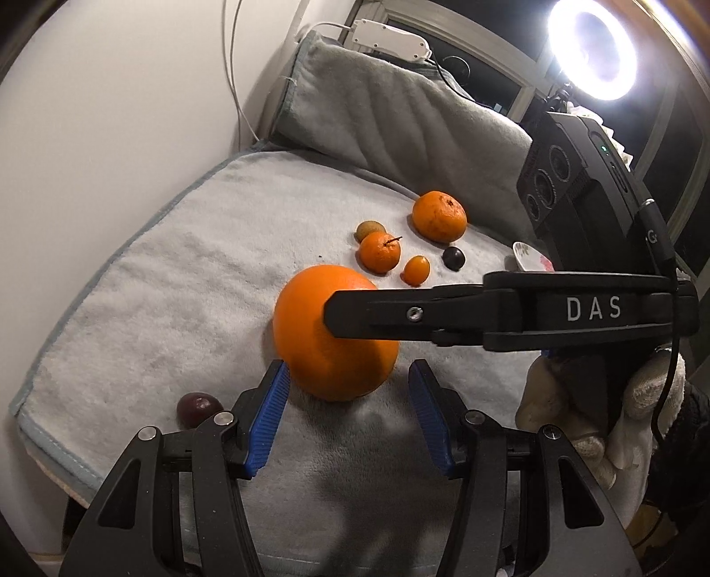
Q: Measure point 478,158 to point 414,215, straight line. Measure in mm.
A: 162 millimeters
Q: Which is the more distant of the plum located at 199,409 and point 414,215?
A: Point 414,215
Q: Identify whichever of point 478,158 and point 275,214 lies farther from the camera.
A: Point 478,158
